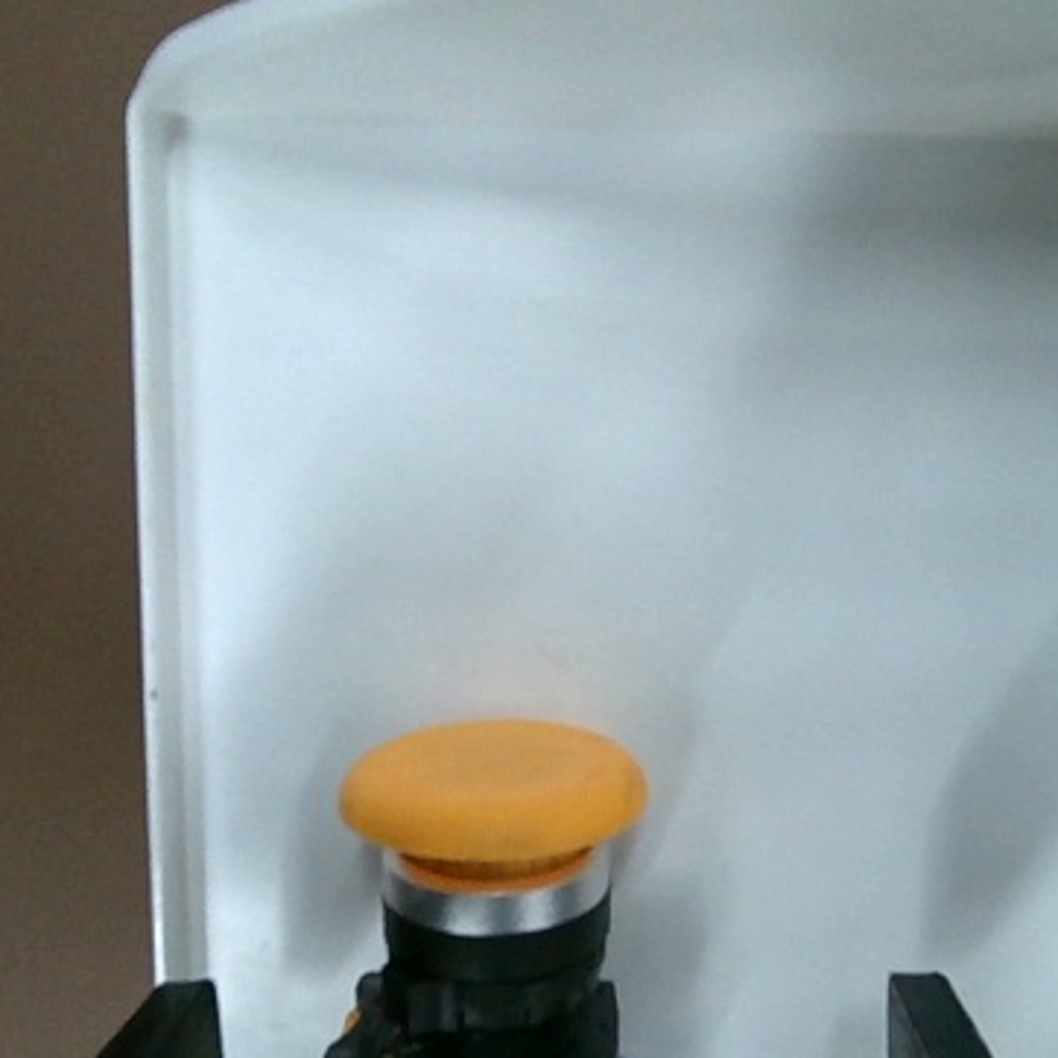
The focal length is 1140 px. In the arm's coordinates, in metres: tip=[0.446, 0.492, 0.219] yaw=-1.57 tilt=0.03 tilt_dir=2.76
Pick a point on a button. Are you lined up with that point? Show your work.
Button: pixel (492, 977)
Spot straight below the gripper: (556, 984)
Gap right in the image ≈ -0.009 m
Gap up in the image ≈ 0.003 m
Image right, in the arm's axes = (cos(yaw), sin(yaw)) = (cos(-1.57), sin(-1.57)) = (0.001, -1.000)
Image up, in the arm's axes = (-sin(yaw), cos(yaw)) = (1.000, 0.001)
Move = gap right · image right + gap up · image up = -0.009 · (0.001, -1.000) + 0.003 · (1.000, 0.001) = (0.003, 0.009) m
Goal = tip + move = (0.446, 0.492) + (0.003, 0.009) = (0.449, 0.501) m
Distance to move = √(0.003² + 0.009²) = 0.009 m
Lined up (within 0.02 m)? 0.009 < 0.02, so yes
